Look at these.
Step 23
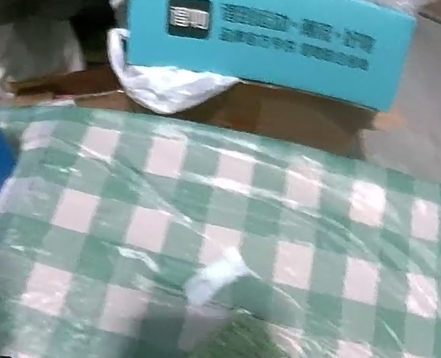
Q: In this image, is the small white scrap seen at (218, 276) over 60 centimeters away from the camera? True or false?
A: false
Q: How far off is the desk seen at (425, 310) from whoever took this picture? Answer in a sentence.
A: The desk seen at (425, 310) sits about 30.4 centimeters away.
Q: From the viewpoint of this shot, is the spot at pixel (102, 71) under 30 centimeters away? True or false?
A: false
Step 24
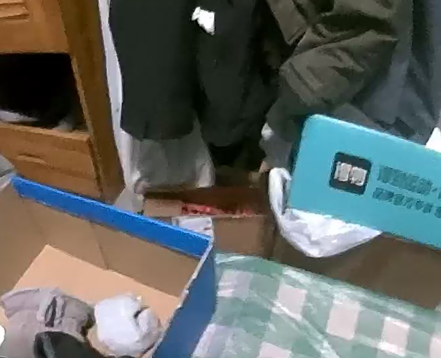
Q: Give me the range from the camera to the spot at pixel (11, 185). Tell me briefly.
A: Maybe 37.9 centimeters.
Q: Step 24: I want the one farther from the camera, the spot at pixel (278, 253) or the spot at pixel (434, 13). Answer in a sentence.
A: The spot at pixel (278, 253) sits farther back.
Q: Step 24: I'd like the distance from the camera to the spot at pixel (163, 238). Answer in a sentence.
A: The depth is 33.1 centimeters.
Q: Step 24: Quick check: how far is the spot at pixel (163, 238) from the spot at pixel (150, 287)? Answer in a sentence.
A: It's about 10.1 centimeters.
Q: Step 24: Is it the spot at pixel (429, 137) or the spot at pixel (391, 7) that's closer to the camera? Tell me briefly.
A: Closer: the spot at pixel (391, 7)
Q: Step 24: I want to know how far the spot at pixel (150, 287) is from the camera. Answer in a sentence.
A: It's 40.6 centimeters away.
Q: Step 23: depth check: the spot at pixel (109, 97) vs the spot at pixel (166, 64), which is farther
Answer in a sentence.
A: The spot at pixel (109, 97) sits farther back.
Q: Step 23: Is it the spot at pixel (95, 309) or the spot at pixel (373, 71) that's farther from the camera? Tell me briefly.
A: the spot at pixel (373, 71)
